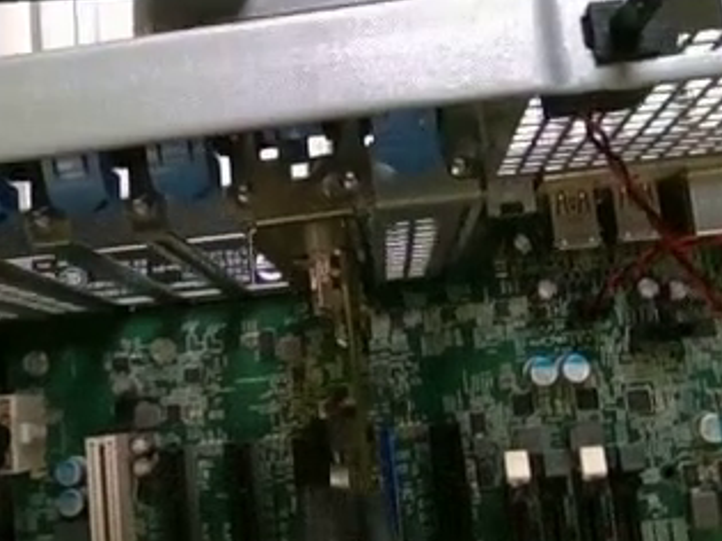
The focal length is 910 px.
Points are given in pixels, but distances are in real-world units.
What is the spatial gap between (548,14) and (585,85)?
1.2 cm

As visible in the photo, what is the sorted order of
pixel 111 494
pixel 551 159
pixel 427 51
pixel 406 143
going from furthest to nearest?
pixel 111 494 > pixel 551 159 > pixel 406 143 > pixel 427 51

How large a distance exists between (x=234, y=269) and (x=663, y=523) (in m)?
0.144

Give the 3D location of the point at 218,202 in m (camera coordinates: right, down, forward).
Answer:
(-0.028, -0.013, 0.174)

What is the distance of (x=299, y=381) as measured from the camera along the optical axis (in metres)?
0.277

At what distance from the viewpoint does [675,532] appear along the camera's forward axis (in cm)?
26.6

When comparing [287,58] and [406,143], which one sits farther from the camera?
[406,143]

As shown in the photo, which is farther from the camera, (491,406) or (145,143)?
(491,406)

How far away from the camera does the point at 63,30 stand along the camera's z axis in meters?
0.316

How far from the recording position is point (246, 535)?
268mm

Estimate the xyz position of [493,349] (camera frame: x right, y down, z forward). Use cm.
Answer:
(3.9, 2.4, 27.7)

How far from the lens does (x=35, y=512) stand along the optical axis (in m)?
0.271

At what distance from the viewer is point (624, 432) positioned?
0.271 m

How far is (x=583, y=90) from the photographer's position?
0.134m

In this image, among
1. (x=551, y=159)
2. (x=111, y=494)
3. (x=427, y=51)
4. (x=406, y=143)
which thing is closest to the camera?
(x=427, y=51)

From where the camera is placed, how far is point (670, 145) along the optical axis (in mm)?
227

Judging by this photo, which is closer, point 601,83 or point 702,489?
point 601,83

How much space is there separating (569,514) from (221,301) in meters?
0.121

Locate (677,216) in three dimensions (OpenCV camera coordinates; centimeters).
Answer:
(8.9, -1.5, 26.4)

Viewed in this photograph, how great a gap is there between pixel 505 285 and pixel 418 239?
77mm

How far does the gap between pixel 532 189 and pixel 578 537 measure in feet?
0.330

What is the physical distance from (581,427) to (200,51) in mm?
180

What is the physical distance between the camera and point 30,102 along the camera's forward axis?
0.133 meters
